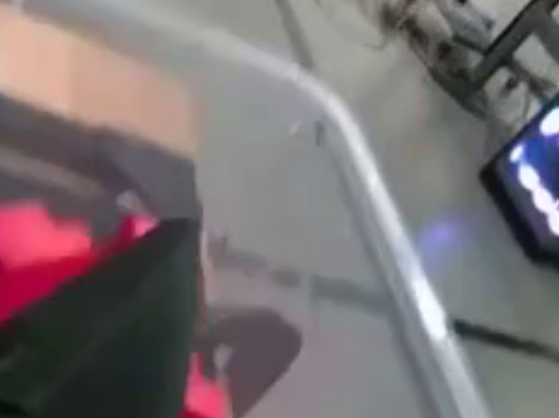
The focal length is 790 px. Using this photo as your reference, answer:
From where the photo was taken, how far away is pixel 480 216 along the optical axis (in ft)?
9.414

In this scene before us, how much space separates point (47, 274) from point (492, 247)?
2588 millimetres

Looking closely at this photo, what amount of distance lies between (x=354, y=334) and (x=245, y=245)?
0.079 meters

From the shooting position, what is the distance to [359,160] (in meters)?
0.308

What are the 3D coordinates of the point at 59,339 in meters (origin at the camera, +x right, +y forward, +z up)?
(-0.019, 0.072, -0.011)

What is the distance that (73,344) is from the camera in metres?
0.071

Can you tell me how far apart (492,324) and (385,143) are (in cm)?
79.4

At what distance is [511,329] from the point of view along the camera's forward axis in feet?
7.918

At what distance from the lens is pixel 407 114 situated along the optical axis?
3.154 m

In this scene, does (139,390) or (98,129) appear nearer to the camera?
(139,390)

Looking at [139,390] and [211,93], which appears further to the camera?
[211,93]

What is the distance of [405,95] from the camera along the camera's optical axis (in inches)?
129.44

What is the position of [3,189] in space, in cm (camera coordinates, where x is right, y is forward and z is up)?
(-11.9, 34.6, 0.9)

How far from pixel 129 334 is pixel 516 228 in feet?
9.872

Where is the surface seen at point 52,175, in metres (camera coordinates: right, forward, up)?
(-0.098, 0.345, 0.015)

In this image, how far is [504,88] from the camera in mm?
3689

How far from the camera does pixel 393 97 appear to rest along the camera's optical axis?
319.5cm

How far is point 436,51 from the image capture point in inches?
148.79

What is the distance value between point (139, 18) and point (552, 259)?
2833 millimetres

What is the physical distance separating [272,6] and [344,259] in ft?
9.806
